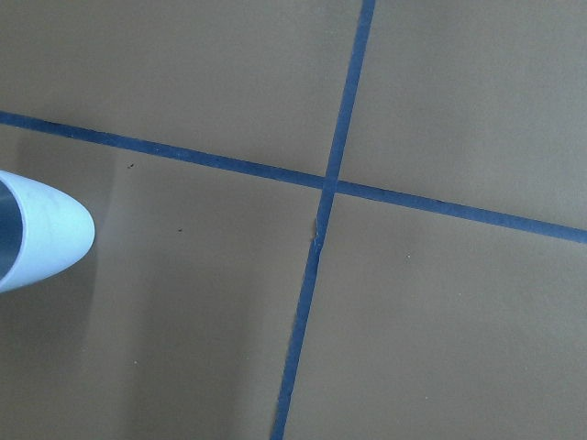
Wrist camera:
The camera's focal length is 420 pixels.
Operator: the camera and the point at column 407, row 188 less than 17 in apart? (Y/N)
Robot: Y
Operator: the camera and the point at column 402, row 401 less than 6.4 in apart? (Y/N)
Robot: N
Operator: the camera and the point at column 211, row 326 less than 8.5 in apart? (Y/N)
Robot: N
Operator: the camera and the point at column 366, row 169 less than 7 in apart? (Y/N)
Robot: N
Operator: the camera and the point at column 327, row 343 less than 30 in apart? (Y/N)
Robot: Y
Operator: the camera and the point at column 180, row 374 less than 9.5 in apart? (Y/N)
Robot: N
